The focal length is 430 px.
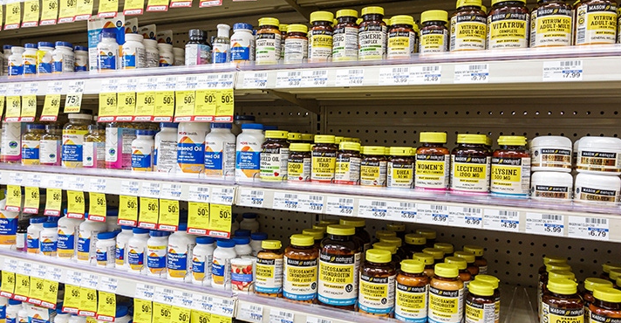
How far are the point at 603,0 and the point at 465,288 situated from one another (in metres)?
0.78

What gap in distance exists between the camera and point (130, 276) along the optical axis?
5.04ft

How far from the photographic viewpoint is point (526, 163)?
42.8 inches

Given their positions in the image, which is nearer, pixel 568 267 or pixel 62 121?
pixel 568 267

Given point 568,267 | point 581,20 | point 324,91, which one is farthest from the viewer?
point 324,91

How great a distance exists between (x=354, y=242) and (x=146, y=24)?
151 centimetres

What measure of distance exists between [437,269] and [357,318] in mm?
263

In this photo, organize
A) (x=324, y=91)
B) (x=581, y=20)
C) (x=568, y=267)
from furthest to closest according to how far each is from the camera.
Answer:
(x=324, y=91) > (x=568, y=267) > (x=581, y=20)

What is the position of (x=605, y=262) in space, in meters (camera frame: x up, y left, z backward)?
(-0.33, -0.97, -1.42)

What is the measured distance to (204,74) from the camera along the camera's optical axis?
1.37 m

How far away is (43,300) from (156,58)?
1.06m

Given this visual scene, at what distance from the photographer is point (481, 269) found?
4.28 ft

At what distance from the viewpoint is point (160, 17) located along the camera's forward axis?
1.97 m

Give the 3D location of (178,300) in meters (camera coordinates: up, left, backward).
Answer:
(-0.46, 0.44, -1.43)

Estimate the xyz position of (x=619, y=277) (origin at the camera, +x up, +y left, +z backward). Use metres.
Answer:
(-0.31, -0.82, -1.14)

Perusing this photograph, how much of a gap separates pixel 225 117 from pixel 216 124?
10 centimetres

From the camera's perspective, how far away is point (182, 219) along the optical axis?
1628 millimetres

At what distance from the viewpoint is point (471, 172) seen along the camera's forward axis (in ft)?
3.70

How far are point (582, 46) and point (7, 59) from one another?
2.17m

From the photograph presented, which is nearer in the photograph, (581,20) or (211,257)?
(581,20)

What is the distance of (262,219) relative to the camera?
1902 mm

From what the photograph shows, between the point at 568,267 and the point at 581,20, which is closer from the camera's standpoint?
the point at 581,20

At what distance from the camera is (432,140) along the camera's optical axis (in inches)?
46.0
